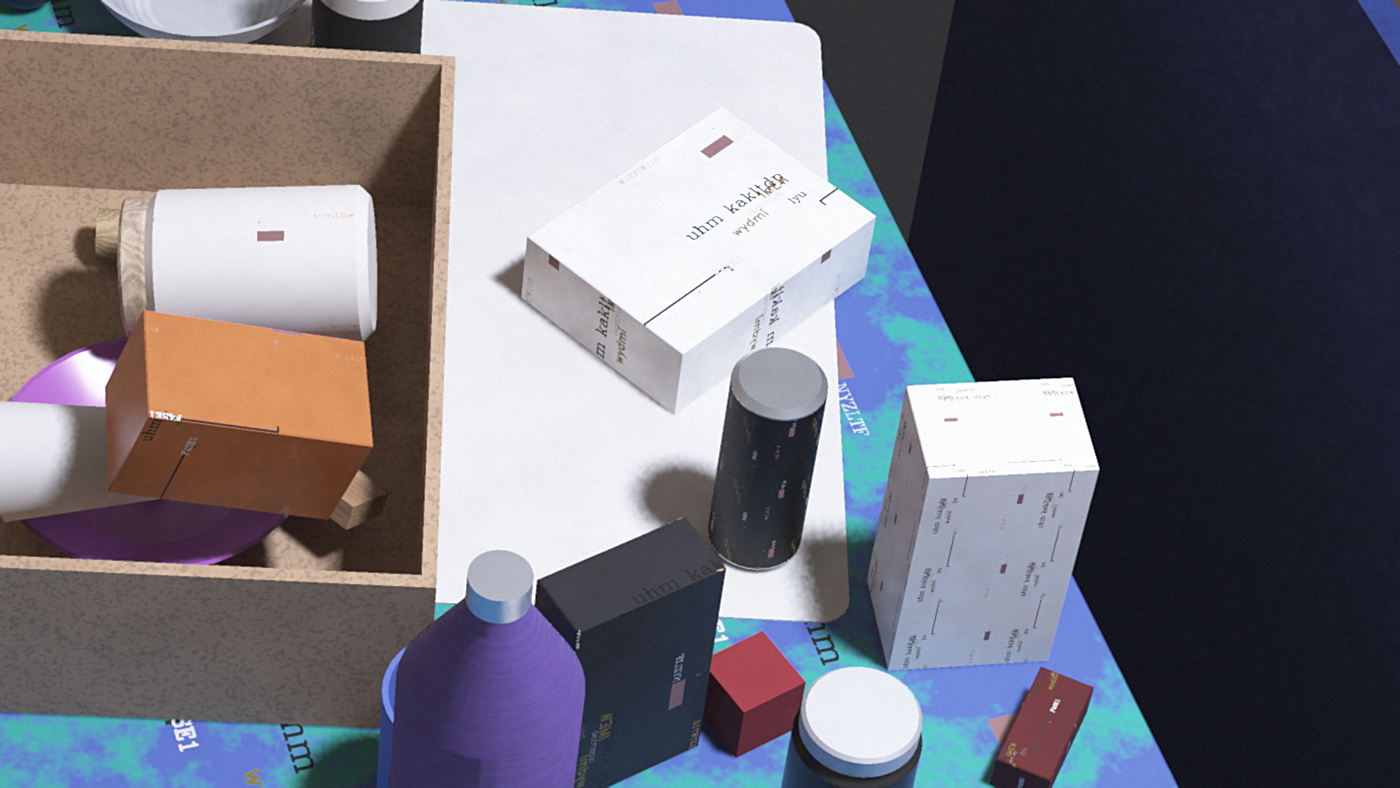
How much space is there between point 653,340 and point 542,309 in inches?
3.75

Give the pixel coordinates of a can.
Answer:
[767, 457]

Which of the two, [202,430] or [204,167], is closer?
[202,430]

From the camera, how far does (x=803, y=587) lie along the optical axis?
2109mm

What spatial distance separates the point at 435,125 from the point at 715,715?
16.55 inches

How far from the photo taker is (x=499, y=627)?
5.565ft

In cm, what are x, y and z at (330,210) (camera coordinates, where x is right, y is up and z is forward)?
(-20.5, 10.2, 209.9)

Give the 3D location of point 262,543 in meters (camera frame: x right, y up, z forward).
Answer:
(-0.242, -0.083, 2.089)

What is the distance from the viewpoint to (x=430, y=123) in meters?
2.227

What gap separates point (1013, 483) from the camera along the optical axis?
1.971 m

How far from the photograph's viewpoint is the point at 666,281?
7.170ft

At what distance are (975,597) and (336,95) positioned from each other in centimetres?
49.0

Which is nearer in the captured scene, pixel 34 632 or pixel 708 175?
pixel 34 632

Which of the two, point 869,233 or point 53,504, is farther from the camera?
point 869,233

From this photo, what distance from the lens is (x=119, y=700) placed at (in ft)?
6.539

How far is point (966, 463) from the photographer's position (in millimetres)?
1966

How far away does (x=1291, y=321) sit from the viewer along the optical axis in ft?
7.498

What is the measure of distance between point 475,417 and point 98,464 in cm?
25.2
